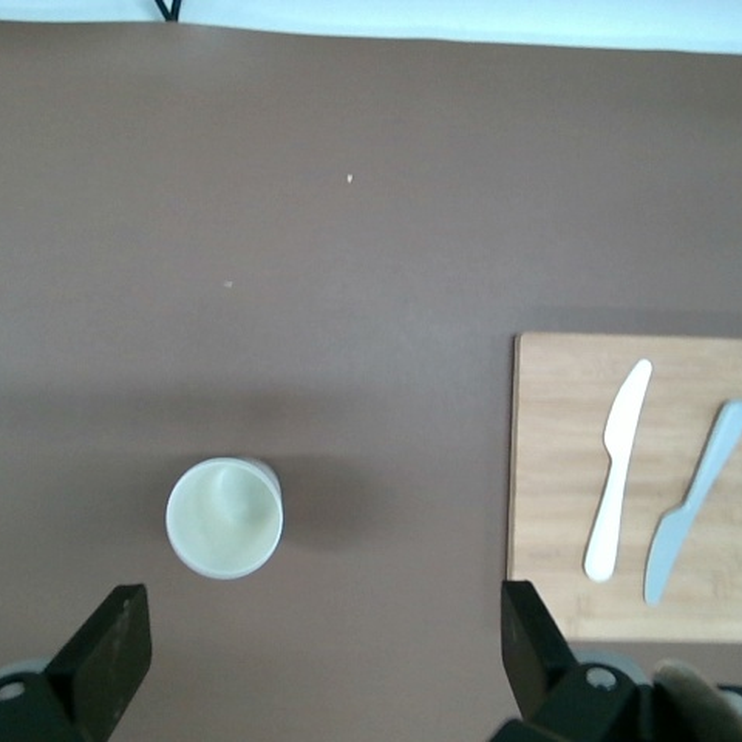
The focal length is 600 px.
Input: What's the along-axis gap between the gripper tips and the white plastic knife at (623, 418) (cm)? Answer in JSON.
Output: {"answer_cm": 29.6}
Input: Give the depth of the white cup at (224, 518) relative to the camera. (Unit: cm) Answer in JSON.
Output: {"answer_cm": 46.1}
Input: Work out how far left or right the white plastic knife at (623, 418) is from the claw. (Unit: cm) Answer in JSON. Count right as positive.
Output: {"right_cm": 21.5}
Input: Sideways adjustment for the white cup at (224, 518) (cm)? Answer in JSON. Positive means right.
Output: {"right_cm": -9.3}
